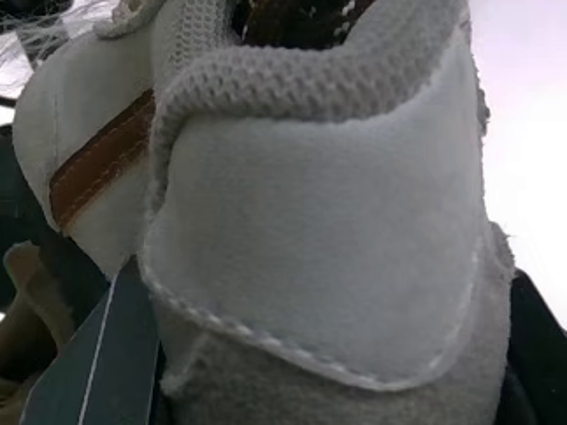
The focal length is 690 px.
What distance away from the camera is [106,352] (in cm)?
6.9

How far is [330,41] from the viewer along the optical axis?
76mm

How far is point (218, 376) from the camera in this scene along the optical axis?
2.46 inches

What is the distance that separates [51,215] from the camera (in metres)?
0.115

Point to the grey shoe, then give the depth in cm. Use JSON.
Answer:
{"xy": [316, 264], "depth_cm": 5.9}

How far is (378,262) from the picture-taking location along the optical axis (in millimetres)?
60

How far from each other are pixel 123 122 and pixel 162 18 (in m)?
0.022

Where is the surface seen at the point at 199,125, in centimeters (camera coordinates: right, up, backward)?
(-0.8, 0.8, -6.2)

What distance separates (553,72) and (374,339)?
1024mm

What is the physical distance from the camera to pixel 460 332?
0.214 feet

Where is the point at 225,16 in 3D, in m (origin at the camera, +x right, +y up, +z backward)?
(-0.007, 0.022, -0.080)

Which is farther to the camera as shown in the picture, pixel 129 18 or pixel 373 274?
pixel 129 18

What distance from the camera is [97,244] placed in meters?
0.110

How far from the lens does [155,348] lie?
6.9 cm

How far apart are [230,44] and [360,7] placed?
1.5 cm

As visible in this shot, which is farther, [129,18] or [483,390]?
[129,18]

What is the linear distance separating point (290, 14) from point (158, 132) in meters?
0.021
